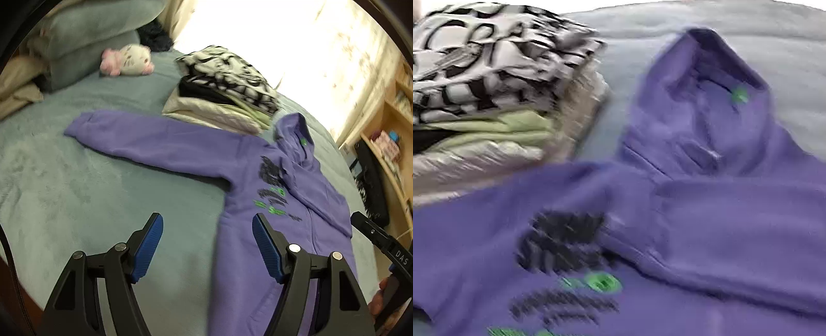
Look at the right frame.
the hood @ 698,100 z-depth ... 544 mm
spatial distance pixel 465,204 to the hood @ 698,100 ... 345 mm
depth of pixel 491,84 ... 395 mm
camera depth of pixel 429,291 ... 300 mm
depth reading for pixel 465,204 ... 421 mm
depth of pixel 670,103 ... 535 mm
closest between pixel 779,314 and pixel 717,21 ... pixel 779,314
